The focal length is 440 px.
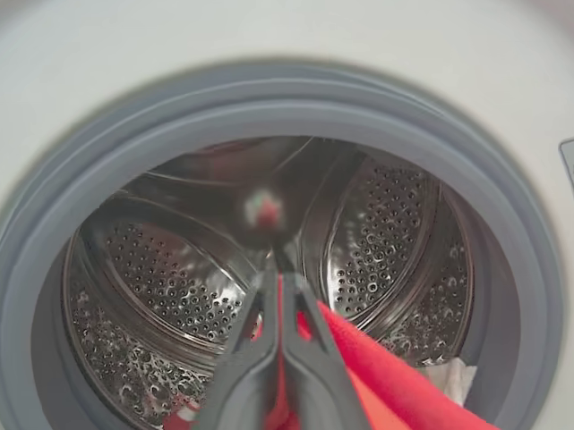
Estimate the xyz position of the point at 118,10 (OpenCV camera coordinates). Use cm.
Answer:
(-6.9, -8.4, 17.8)

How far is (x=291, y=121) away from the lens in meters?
0.193

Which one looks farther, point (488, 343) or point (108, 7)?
point (488, 343)

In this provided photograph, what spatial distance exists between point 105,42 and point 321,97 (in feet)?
0.308

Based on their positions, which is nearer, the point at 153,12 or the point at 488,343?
the point at 153,12

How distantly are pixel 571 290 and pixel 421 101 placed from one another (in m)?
0.137

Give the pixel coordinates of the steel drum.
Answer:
(164, 287)

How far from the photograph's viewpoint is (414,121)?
7.97 inches

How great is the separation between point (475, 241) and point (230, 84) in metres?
0.152

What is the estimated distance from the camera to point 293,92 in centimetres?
19.4

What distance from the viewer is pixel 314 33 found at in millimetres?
193

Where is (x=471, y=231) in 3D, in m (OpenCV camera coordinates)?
(0.099, 0.009, 0.238)

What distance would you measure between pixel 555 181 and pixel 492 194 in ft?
0.115

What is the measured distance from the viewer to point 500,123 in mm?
211

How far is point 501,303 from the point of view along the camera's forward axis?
24.1 cm

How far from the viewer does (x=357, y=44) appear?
0.196m

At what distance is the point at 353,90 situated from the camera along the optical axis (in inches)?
7.72
